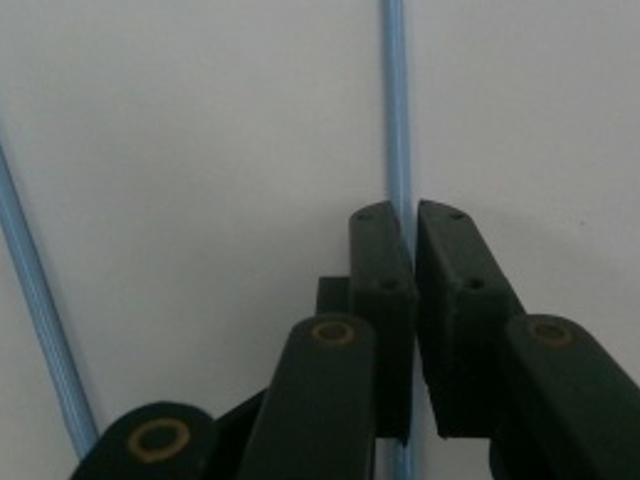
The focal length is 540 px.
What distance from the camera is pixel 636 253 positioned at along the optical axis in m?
0.11

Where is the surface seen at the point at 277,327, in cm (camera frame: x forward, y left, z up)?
(11.4, 0.9, -1.8)

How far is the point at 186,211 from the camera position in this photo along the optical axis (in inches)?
4.68

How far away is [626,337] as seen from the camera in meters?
0.11

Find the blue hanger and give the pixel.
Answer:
(396, 77)

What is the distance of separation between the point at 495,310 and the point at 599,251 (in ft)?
0.16

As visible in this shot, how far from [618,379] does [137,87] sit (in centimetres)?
11.1

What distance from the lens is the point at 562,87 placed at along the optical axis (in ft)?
0.37

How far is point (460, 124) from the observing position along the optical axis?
11.4 centimetres

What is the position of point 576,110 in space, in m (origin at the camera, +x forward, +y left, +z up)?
(0.112, -0.056, 0.028)

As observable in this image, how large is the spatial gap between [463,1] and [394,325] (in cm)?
8.1

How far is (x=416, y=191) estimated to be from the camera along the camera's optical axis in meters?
0.11

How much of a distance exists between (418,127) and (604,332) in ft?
0.19

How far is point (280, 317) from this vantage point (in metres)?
0.11

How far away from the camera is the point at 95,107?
12.4 centimetres
